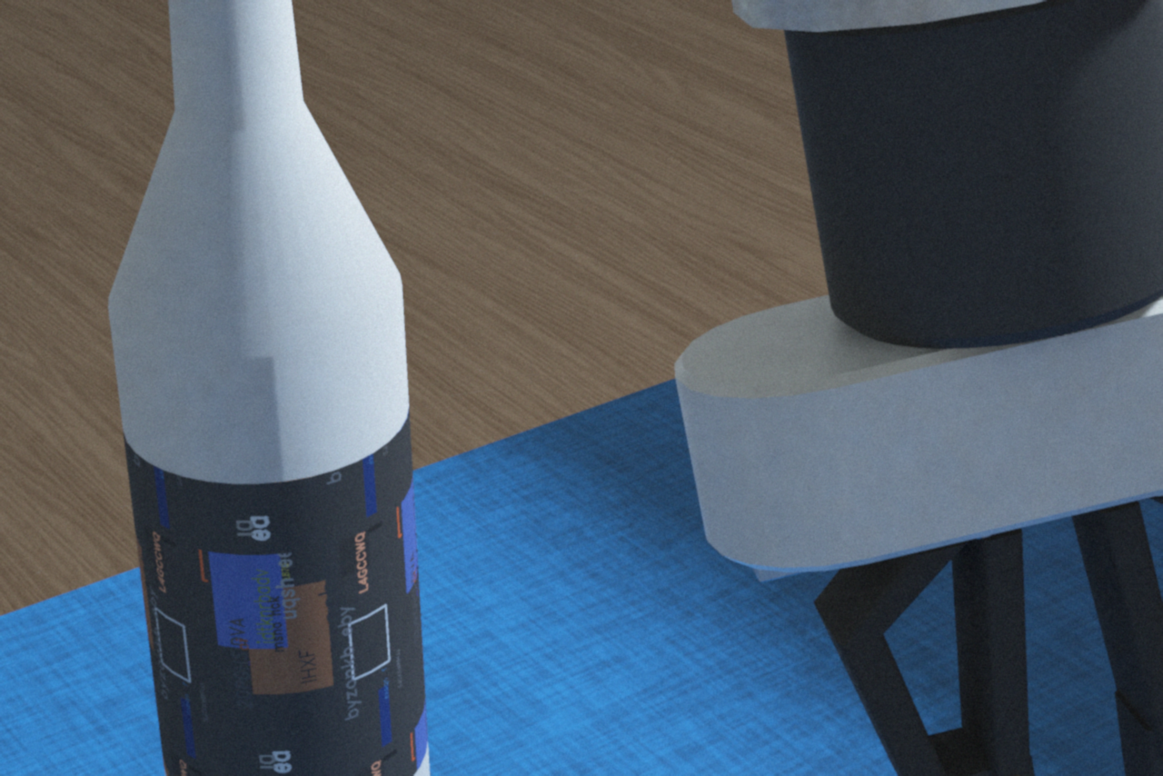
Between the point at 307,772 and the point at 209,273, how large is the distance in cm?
14.7

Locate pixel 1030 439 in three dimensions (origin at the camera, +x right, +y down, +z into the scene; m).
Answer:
(0.081, 0.009, 0.427)

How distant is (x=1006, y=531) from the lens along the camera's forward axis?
43.4 centimetres

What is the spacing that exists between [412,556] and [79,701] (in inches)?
7.22

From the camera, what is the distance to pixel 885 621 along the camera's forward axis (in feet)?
1.474

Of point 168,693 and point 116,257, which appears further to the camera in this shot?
point 116,257

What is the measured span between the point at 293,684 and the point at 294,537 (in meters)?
0.046

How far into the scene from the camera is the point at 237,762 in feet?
2.112

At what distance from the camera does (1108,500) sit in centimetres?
43.3

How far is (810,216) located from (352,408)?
2151 mm

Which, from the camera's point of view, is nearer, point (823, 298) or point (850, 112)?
point (850, 112)

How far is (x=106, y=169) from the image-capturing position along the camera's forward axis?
2.877 metres

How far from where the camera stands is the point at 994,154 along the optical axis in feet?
1.325

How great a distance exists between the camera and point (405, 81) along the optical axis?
10.259 ft

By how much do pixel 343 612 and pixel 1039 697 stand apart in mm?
259

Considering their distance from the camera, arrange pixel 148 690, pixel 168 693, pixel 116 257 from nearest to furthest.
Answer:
pixel 168 693 < pixel 148 690 < pixel 116 257

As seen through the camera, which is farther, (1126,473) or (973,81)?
(1126,473)

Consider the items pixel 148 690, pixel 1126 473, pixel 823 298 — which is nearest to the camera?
pixel 1126 473

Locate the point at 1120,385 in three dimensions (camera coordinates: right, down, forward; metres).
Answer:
(0.097, 0.000, 0.426)

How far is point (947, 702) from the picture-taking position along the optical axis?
0.768 metres

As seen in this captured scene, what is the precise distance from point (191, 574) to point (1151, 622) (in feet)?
0.877

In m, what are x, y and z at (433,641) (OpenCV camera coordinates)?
(-0.050, 0.086, 0.803)

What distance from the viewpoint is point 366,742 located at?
64.9cm
